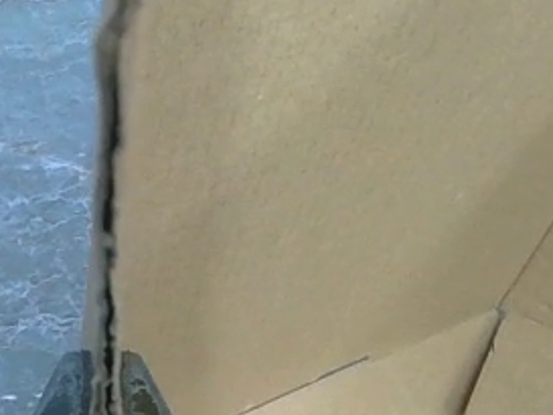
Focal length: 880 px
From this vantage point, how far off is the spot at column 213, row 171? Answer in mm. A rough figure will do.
175

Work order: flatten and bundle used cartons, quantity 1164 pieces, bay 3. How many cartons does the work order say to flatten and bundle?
The work order calls for 1164 pieces.

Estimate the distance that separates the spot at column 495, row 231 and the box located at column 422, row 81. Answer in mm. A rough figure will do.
89

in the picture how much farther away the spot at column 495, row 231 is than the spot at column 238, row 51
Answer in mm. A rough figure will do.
118

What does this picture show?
It is a close-up of tan sheets meeting at creases and seams, with a mottled blue-grey surface along the left side and gripper tips at the bottom left.

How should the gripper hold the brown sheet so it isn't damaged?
Gently, without crushing or creasing it.

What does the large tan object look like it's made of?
Cardboard.

